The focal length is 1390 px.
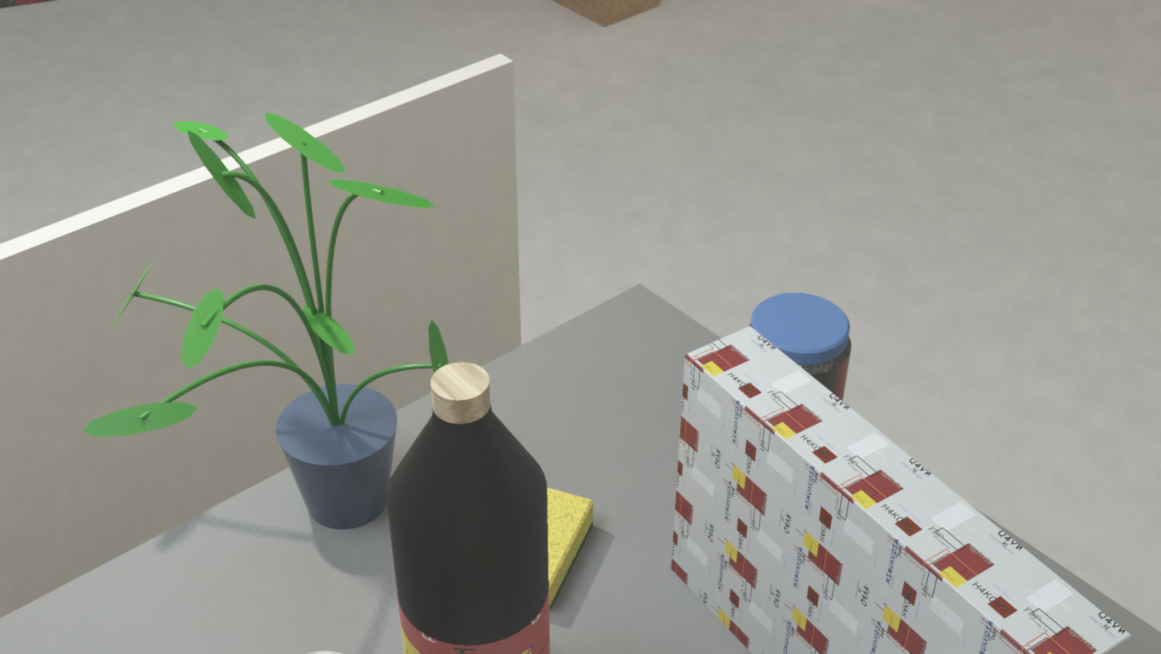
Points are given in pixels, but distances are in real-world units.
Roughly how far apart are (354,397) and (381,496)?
0.08m

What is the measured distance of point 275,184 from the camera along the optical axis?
3.989 ft

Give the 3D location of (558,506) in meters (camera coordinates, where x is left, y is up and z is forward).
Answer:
(0.016, -0.134, 1.034)

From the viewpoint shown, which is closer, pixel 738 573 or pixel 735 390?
pixel 735 390

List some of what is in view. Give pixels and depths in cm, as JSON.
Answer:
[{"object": "bottle", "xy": [469, 529], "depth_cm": 72.4}]

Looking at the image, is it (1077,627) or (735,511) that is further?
(735,511)

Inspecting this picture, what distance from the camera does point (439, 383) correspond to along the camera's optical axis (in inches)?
27.93

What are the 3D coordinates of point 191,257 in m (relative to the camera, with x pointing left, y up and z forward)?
(0.335, 0.059, 1.193)

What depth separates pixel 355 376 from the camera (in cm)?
139.8

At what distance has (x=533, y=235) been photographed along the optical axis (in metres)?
2.50

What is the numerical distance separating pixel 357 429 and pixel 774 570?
0.33 m

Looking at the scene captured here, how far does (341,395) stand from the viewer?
1.05m

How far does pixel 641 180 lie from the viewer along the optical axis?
8.667 ft

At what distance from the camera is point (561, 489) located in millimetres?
1088

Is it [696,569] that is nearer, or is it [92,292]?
[696,569]

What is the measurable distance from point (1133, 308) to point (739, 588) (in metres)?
1.63

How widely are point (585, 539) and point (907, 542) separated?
330mm

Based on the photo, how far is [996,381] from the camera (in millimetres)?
2184
